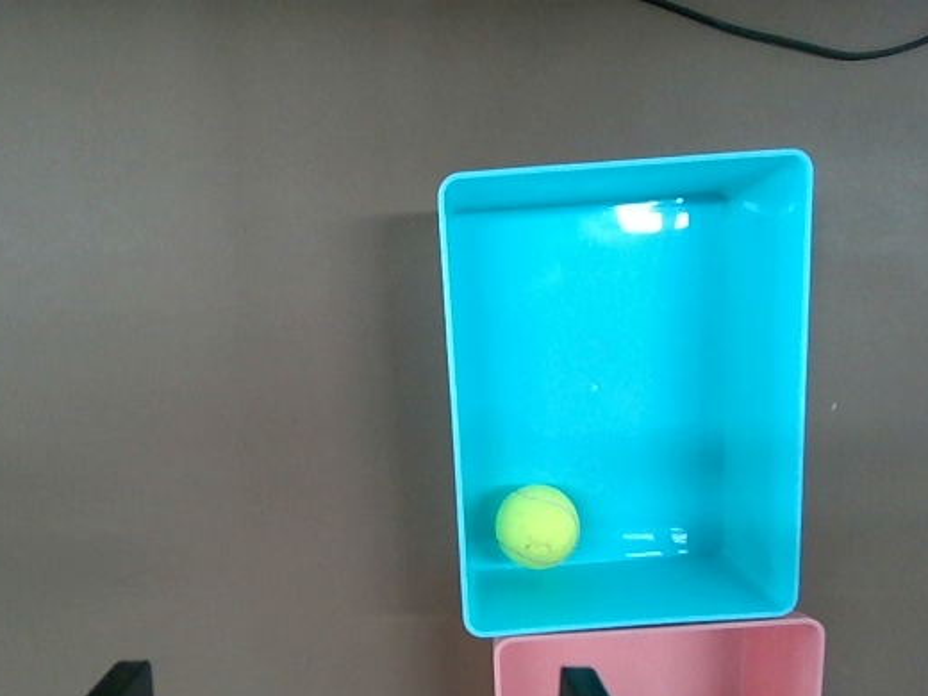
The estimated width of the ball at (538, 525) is 0.064 m.
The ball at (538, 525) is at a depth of 0.523 m.
